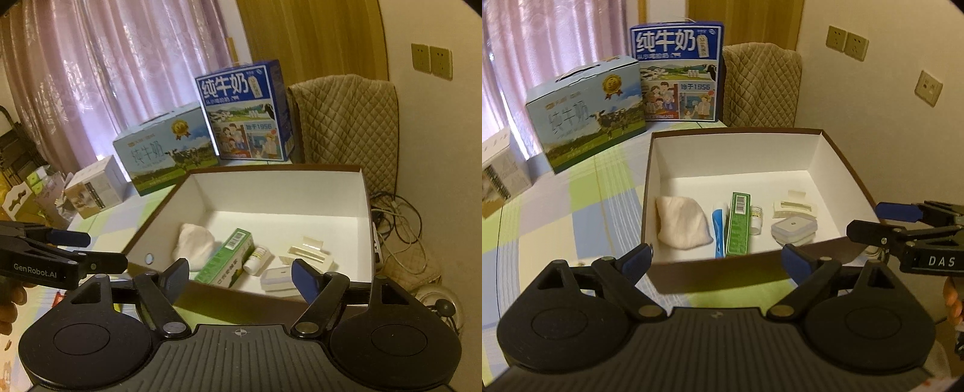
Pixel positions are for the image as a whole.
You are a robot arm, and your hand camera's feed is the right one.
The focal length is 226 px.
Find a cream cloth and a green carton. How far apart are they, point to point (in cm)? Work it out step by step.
Cream cloth: at (682, 221), depth ≈ 35.1 cm
Green carton: at (738, 224), depth ≈ 33.4 cm
Gap across the image ≈ 8.7 cm
Depth gap = 35.1 - 33.4 = 1.7 cm
Total distance = √(gap across the image² + depth gap²) = √(8.7² + 1.7²) = 8.9 cm
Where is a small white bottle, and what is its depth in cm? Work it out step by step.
Pixel: (756, 220)
Opposite edges: (755, 235), (757, 206)
Span in pixels = √((757 - 755)² + (235 - 206)²) = 29 px
Real span ≈ 5.1 cm
Distance from the camera = focal length · real span / span in pixels = 226 · 5.1 / 29 = 39.7 cm
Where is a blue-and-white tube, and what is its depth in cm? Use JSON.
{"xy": [719, 227], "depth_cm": 36.6}
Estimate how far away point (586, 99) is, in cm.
40.1
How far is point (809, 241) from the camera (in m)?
0.346
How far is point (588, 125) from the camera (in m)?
0.444
